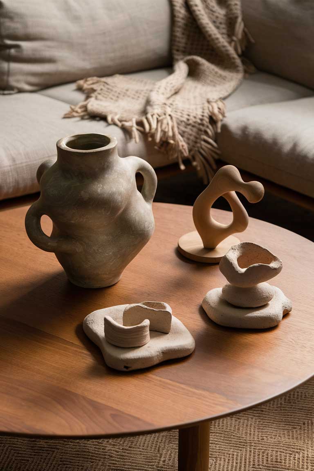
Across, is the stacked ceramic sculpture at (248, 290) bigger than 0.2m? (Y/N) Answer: N
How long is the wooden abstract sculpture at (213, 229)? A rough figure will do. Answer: 0.2m
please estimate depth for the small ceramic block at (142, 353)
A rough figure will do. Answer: 1.6m
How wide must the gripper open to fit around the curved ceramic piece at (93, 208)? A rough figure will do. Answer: 0.3m
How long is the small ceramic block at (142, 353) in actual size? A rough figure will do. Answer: 0.2m
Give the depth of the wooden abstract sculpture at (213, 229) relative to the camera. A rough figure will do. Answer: 1.9m
